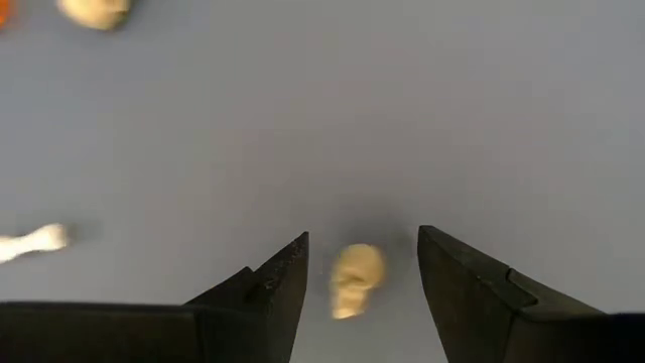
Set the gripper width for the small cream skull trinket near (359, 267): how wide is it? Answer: 1.6 cm.
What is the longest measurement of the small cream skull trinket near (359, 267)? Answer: 2.2 cm.
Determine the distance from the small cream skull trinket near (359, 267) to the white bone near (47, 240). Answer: 10.7 cm.
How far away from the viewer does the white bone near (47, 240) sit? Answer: 11.2 cm.
